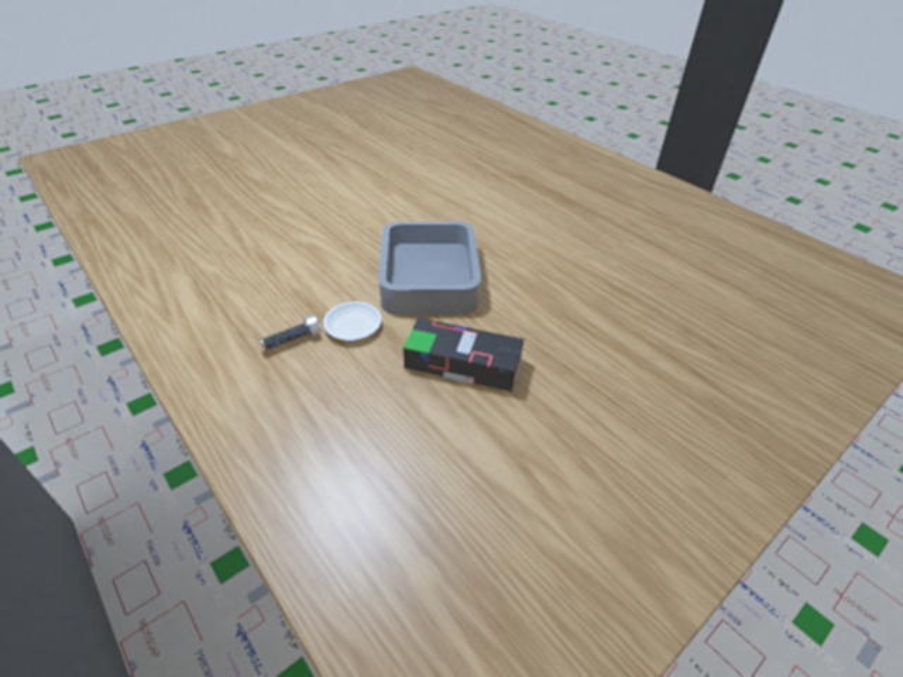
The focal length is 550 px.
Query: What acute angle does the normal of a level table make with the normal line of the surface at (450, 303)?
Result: 90 deg.
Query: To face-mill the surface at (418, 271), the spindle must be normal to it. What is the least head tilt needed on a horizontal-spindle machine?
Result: 90 deg.
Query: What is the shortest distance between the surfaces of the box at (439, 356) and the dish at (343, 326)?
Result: 47 mm.
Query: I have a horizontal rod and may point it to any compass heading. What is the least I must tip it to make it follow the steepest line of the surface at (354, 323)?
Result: 0 deg.
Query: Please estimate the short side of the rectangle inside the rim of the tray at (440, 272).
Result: 107 mm.
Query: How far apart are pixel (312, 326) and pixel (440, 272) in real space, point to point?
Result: 191 mm.
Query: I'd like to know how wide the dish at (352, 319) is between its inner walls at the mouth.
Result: 61 mm.
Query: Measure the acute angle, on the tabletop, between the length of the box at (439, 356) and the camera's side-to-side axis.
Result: 16 deg.
